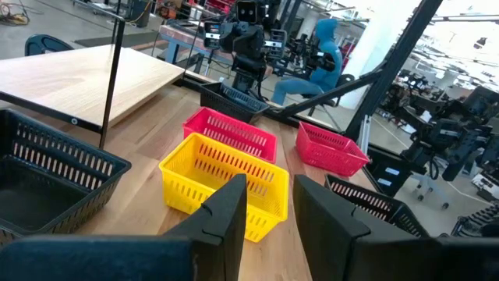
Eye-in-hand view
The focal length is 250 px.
Suppose two grippers wait at opposite side edges of the image. Which one, right or left, has the longer reach to the red basket located at (330, 151)?
left
With the camera turning leftward, would whatever is at the centre of the current view leave the shot later or earlier than the red basket located at (330, 151)?
later
Of the two upright gridlines in a rule-of-thirds overlay, which one, right or left, is more distant from the black basket located at (61, 175)?
right
